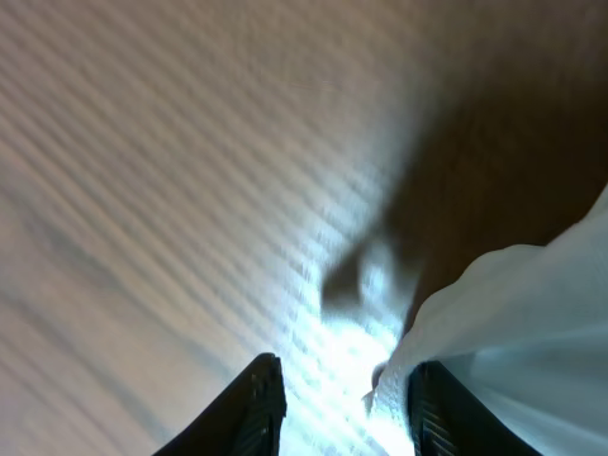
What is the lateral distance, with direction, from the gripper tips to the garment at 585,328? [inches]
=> My estimate is 2.1 inches to the right.
